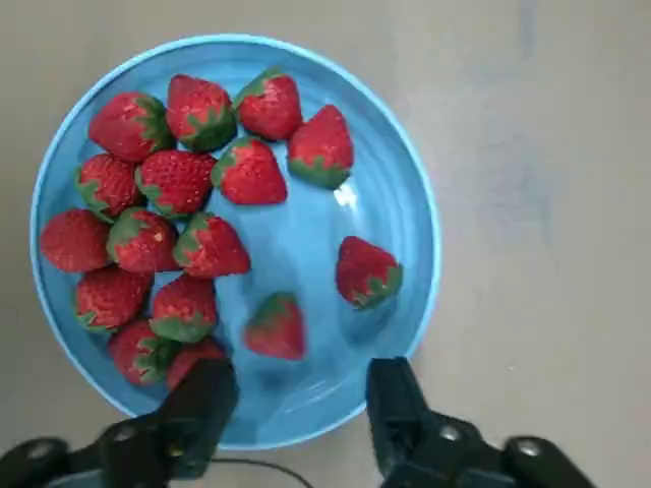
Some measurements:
Operator: Against the blue bowl seen at column 292, row 402, is the dark red strawberry seen at column 129, row 127 positioned right or left in this shot?
Robot: left
Operator: Is the dark red strawberry seen at column 129, row 127 narrow enough for the robot's fingers, which open to 20mm?
Robot: no
Operator: can you tell me if the blue bowl seen at column 292, row 402 is down or up from the dark red strawberry seen at column 129, row 127 in the picture?
Robot: down
